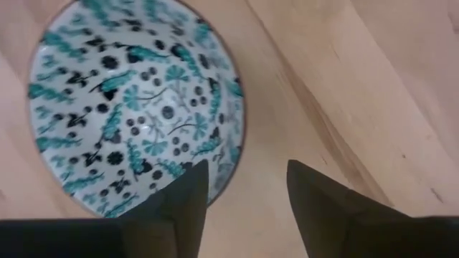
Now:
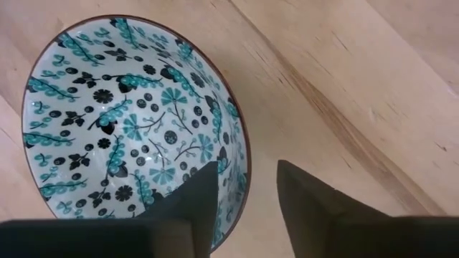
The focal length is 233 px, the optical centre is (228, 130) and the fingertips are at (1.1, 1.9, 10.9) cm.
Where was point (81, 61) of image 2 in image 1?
[98, 24]
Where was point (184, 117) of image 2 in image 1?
[184, 95]
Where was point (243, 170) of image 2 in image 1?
[237, 143]
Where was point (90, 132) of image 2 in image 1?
[91, 94]
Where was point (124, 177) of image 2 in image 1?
[117, 143]
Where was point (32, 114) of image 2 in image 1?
[41, 66]
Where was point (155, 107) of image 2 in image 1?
[158, 82]
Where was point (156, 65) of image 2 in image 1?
[167, 41]
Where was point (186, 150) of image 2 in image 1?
[180, 126]
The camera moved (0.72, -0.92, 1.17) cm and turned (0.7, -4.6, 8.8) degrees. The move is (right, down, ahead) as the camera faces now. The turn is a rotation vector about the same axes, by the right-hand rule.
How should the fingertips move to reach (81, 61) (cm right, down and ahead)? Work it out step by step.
In image 1: (98, 24)
Lens distortion: small
Without the rotation = (98, 24) rotated by (-0.7, 4.6, -8.8) degrees = (108, 50)
Parallax in x = 108 - 81 = 27 px
Pixels from centre = 108 - 228 = -120 px
Depth = (focal length * move right - pixels from centre * move ahead) / parallax = (233 * 0.72 - (-120) * 1.17) / 27 = (167.76 - (-140.4)) / 27 = 308.16 / 27 = 11.4 cm
Right of the camera = (x - centre x) * depth / focal length = (81 - 228) * 11.4 / 233 = -7.2 cm
Down from the camera = (y - centre y) * depth / focal length = (61 - 130) * 11.4 / 233 = -3.4 cm
Offset = (right, down, depth) - fingertips = (-7.2, -3.4, 11.4) - (1.1, 1.9, 10.9) = (-8.3, -5.3, 0.5) cm
Between the fingers? no
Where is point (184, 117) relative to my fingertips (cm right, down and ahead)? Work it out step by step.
In image 1: (184, 95)
Lens distortion: small
Without the rotation = (184, 95) rotated by (-0.7, 4.6, -8.8) degrees = (199, 104)
Parallax in x = 199 - 184 = 15 px
Pixels from centre = 199 - 228 = -29 px
Depth = (focal length * move right - pixels from centre * move ahead) / parallax = (233 * 0.72 - (-29) * 1.17) / 15 = (167.76 - (-33.93)) / 15 = 201.69 / 15 = 13.4 cm
Right of the camera = (x - centre x) * depth / focal length = (184 - 228) * 13.4 / 233 = -2.5 cm
Down from the camera = (y - centre y) * depth / focal length = (117 - 130) * 13.4 / 233 = -0.7 cm
Offset = (right, down, depth) - fingertips = (-2.5, -0.7, 13.4) - (1.1, 1.9, 10.9) = (-3.6, -2.6, 2.5) cm
Between the fingers? no
